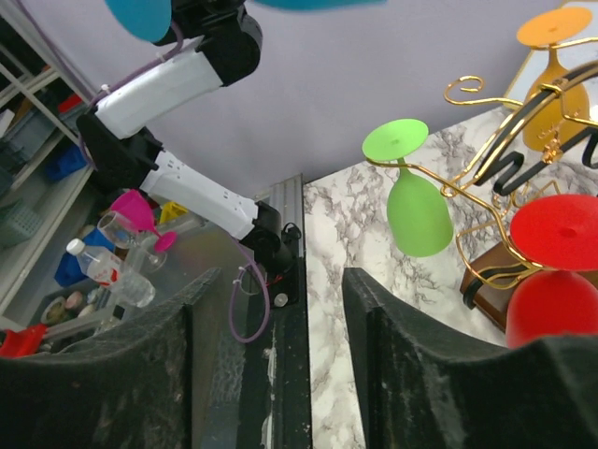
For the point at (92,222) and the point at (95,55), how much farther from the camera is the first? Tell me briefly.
223.4 cm.
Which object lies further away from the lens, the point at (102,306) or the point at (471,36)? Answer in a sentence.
The point at (102,306) is further away.
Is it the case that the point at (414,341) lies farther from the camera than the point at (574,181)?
no
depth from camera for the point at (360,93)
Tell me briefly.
Roughly 80.4 cm.
